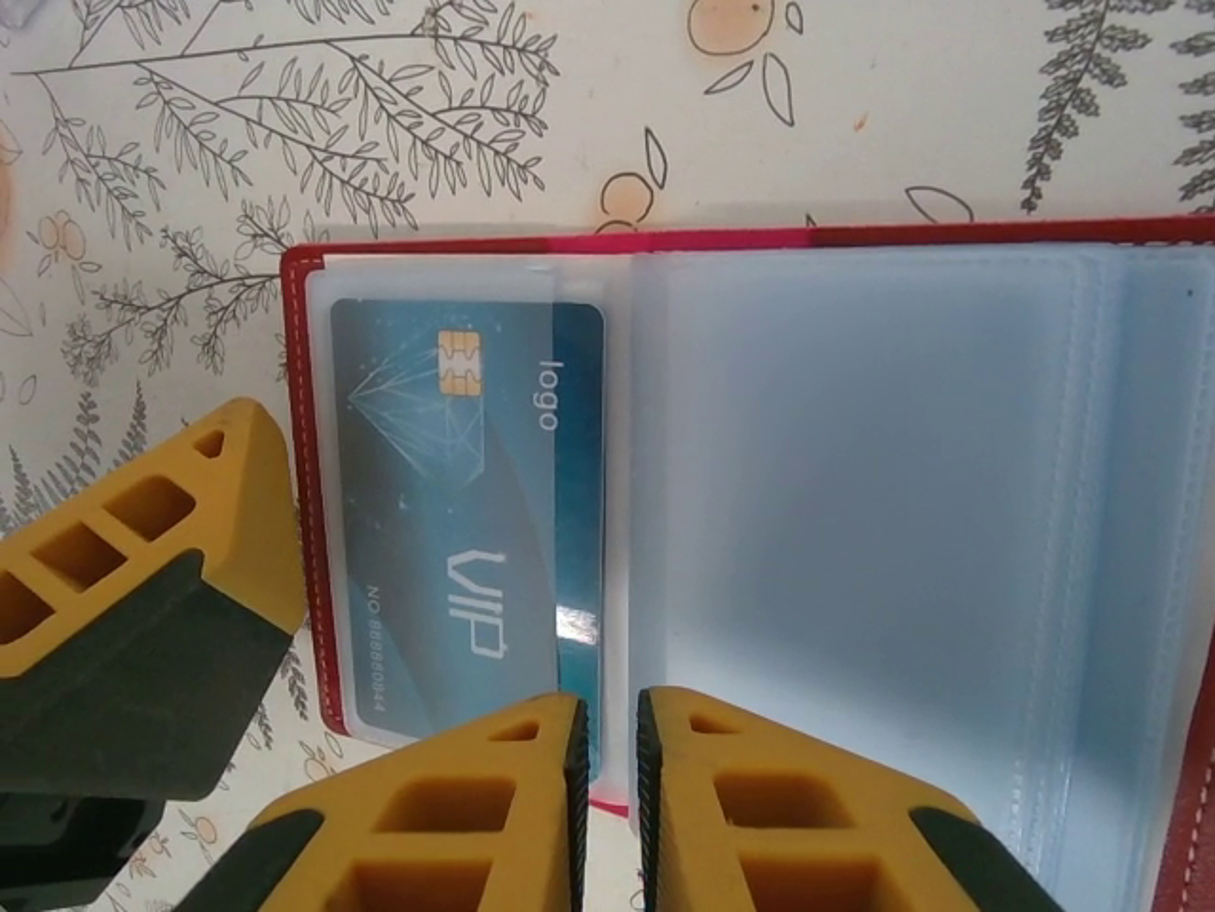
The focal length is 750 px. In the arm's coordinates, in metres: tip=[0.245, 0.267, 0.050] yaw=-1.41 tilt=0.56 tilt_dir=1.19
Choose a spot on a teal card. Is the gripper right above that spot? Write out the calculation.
Teal card: pixel (466, 523)
Going straight down, the gripper lands at: (700, 640)
Error right in the image ~ -0.044 m
Error up in the image ~ 0.013 m
Image right, in the arm's axes = (cos(yaw), sin(yaw)) = (cos(-1.41), sin(-1.41)) = (0.160, -0.987)
Image up, in the arm's axes = (-sin(yaw), cos(yaw)) = (0.987, 0.160)
Move = error right * image right + error up * image up = -0.044 * (0.160, -0.987) + 0.013 * (0.987, 0.160) = (0.006, 0.046) m
Goal = tip + move = (0.245, 0.267) + (0.006, 0.046) = (0.251, 0.313) m
Length of the move = sqrt(0.006**2 + 0.046**2) = 0.046 m
Lined up (within 0.02 m)? 0.046 >= 0.02, so no
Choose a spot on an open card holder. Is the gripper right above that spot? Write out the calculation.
Open card holder: pixel (760, 236)
Going straight down, the gripper lands at: (700, 640)
Error right in the image ~ 0.006 m
Error up in the image ~ 0.062 m
Image right, in the arm's axes = (cos(yaw), sin(yaw)) = (cos(-1.41), sin(-1.41)) = (0.160, -0.987)
Image up, in the arm's axes = (-sin(yaw), cos(yaw)) = (0.987, 0.160)
Move = error right * image right + error up * image up = 0.006 * (0.160, -0.987) + 0.062 * (0.987, 0.160) = (0.062, 0.004) m
Goal = tip + move = (0.245, 0.267) + (0.062, 0.004) = (0.307, 0.271) m
Length of the move = sqrt(0.062**2 + 0.004**2) = 0.062 m
Lined up (within 0.02 m)? 0.062 >= 0.02, so no
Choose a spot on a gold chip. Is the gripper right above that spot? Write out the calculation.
Gold chip: pixel (458, 363)
Going straight down, the gripper lands at: (700, 640)
Error right in the image ~ -0.044 m
Error up in the image ~ 0.043 m
Image right, in the arm's axes = (cos(yaw), sin(yaw)) = (cos(-1.41), sin(-1.41)) = (0.160, -0.987)
Image up, in the arm's axes = (-sin(yaw), cos(yaw)) = (0.987, 0.160)
Move = error right * image right + error up * image up = -0.044 * (0.160, -0.987) + 0.043 * (0.987, 0.160) = (0.035, 0.050) m
Goal = tip + move = (0.245, 0.267) + (0.035, 0.050) = (0.280, 0.317) m
Length of the move = sqrt(0.035**2 + 0.050**2) = 0.061 m
Lined up (within 0.02 m)? 0.061 >= 0.02, so no
